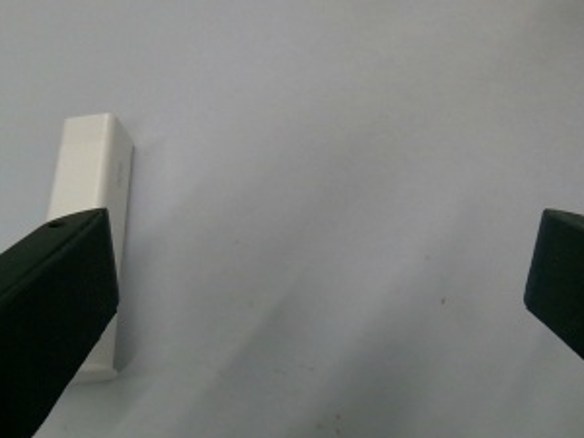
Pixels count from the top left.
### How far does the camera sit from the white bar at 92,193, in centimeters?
13.9

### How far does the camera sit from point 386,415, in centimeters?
12.5

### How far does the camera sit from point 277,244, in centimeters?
14.9

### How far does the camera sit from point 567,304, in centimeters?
8.0

